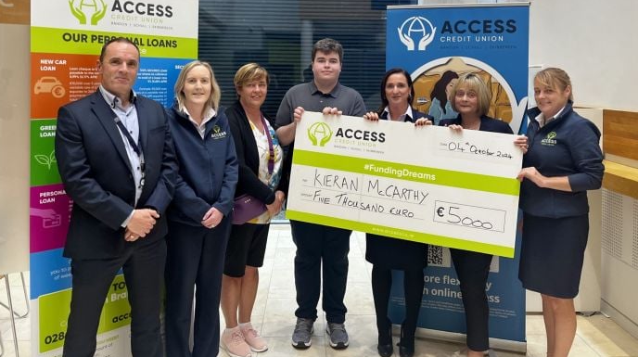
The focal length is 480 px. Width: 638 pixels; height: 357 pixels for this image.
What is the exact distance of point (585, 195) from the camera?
2314mm

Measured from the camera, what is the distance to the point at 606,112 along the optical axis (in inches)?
132

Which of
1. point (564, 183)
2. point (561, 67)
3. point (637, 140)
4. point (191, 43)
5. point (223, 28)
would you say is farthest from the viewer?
point (223, 28)

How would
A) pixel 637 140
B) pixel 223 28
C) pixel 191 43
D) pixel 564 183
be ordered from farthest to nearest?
pixel 223 28, pixel 637 140, pixel 191 43, pixel 564 183

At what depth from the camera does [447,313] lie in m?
2.96

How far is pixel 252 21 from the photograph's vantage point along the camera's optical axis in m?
5.49

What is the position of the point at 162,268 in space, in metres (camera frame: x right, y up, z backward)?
(-0.72, -0.42, -2.21)

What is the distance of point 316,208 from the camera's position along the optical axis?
262 cm

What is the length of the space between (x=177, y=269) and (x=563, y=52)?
3.50 m

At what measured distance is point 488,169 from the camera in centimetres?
234

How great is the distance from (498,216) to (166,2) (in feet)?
6.55

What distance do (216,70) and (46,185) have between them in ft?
11.8

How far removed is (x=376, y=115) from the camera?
2.49 m

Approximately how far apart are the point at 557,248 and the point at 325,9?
4.09 metres

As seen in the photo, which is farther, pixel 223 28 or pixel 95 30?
pixel 223 28

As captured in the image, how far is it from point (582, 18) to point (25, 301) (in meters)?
4.80

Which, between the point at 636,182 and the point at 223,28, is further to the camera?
the point at 223,28

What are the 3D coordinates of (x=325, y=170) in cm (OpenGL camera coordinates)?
(4, 5, -260)

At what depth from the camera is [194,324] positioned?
8.11 feet

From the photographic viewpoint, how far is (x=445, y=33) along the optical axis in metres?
2.75

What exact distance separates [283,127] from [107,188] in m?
1.05

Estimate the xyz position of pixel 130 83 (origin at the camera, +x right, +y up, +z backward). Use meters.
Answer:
(-0.83, 0.42, -2.10)
